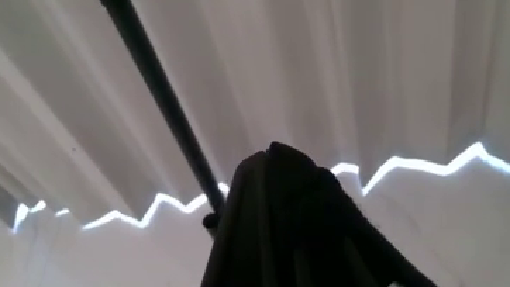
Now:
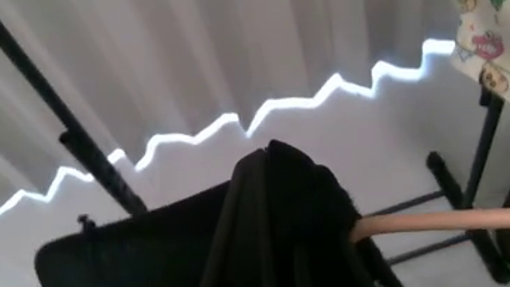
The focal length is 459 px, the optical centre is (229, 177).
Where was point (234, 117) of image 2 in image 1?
[354, 169]
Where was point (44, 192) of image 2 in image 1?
[139, 216]
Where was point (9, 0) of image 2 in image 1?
[151, 27]
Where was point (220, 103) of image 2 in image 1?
[341, 151]
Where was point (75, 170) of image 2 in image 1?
[173, 199]
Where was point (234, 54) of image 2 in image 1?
[371, 107]
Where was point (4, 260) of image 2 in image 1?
[93, 276]
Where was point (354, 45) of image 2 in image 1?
out of view
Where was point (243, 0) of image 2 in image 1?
[397, 54]
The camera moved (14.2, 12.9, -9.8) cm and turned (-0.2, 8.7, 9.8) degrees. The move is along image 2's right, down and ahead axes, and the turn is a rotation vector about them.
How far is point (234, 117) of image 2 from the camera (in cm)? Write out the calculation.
In image 1: (354, 169)
Lens distortion: small
With the camera's turn undone = (354, 169) rotated by (0.2, -8.7, -9.8) degrees = (279, 153)
Parallax in x = 279 − 234 = 45 px
Pixels from centre = 279 − 229 = 50 px
Depth = (focal length × move right − pixels from centre × move ahead) ÷ parallax = (459 × 14.2 − 50 × (-9.8)) ÷ 45 = (6517.8 − (-490)) ÷ 45 = 7007.8 ÷ 45 = 155.7 cm
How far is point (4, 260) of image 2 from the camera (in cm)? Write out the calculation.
In image 1: (93, 276)
Lens distortion: small
With the camera's turn undone = (93, 276) rotated by (0.2, -8.7, -9.8) degrees = (34, 309)
Parallax in y = 309 − 260 = 49 px
Pixels from centre = 309 − 177 = 132 px
Depth = (focal length × move down − pixels from centre × move ahead) ÷ parallax = (459 × 12.9 − 132 × (-9.8)) ÷ 49 = (5921.1 − (-1293.6)) ÷ 49 = 7214.7 ÷ 49 = 147.2 cm
